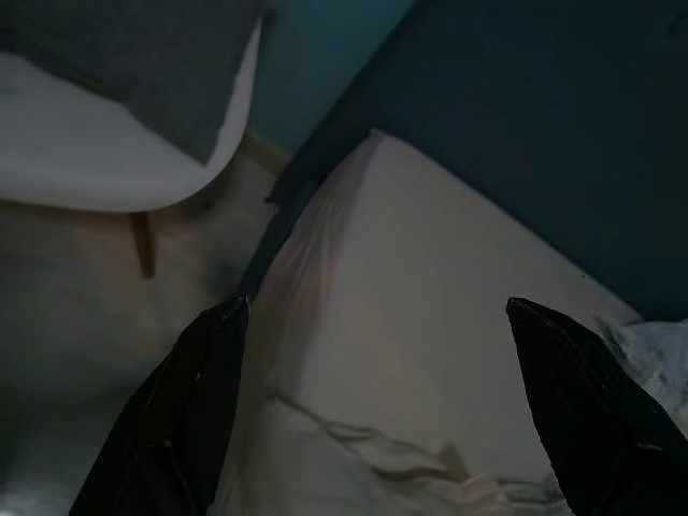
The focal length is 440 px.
Query: does pixel x=443, y=393 exceed 100 cm in distance from the camera
A) No
B) Yes
Result: A
Query: From pixel x=377, y=382, how far is pixel x=210, y=71?
A) 35.8 cm
B) 17.5 cm
Result: A
Query: Which is the far one, pixel x=443, y=434 or pixel x=255, y=424?
A) pixel x=443, y=434
B) pixel x=255, y=424
Result: A
Query: Need the camera-distance difference: pixel x=377, y=382 minus pixel x=345, y=482.
A) 16.2 cm
B) 10.6 cm
C) 24.9 cm
Result: B
